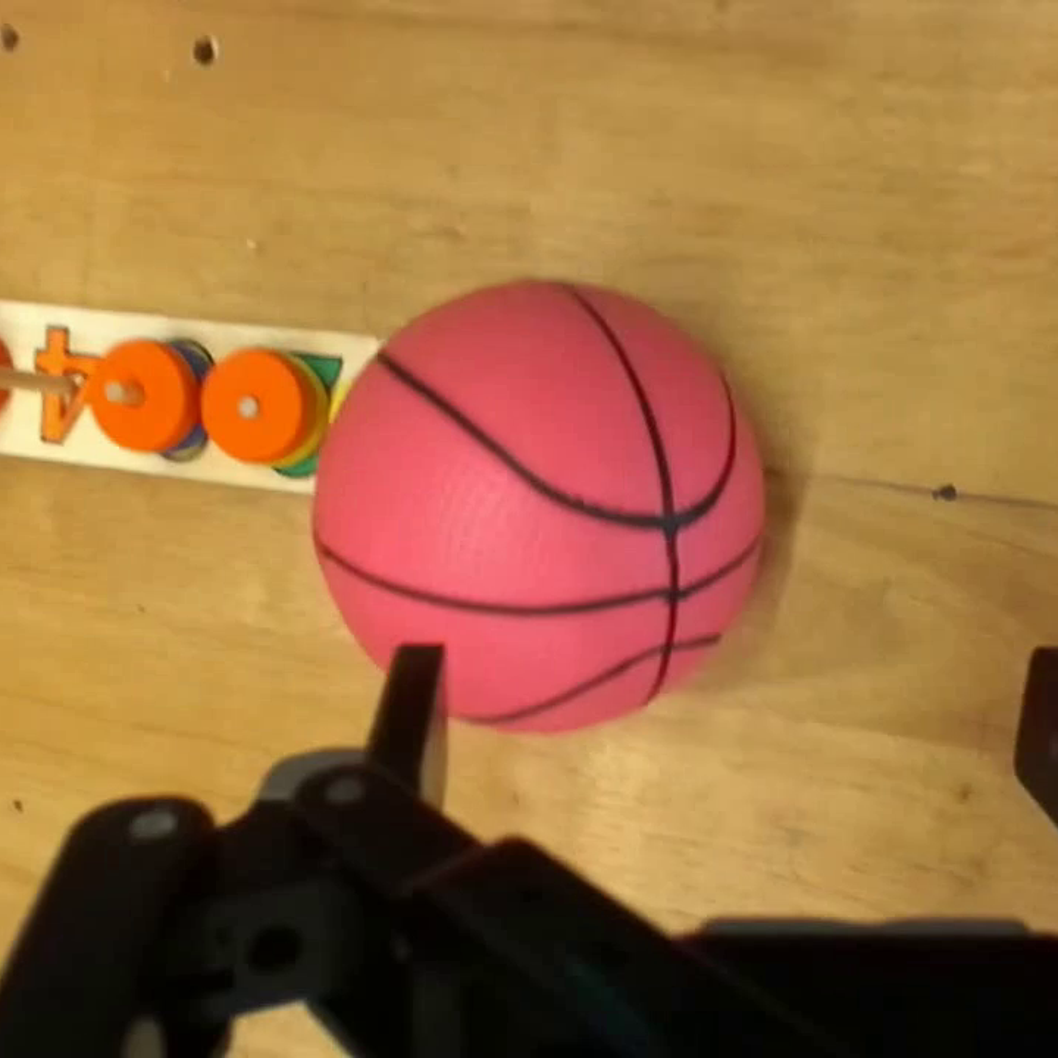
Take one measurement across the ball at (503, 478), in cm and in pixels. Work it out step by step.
True size: about 11.8 cm
Endpoints: (357, 376), (726, 633)
Apparent size = sqrt((726 - 357)^2 + (633 - 376)^2) = 450 px
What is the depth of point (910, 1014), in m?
0.086
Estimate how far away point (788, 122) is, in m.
0.328
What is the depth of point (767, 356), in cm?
33.5
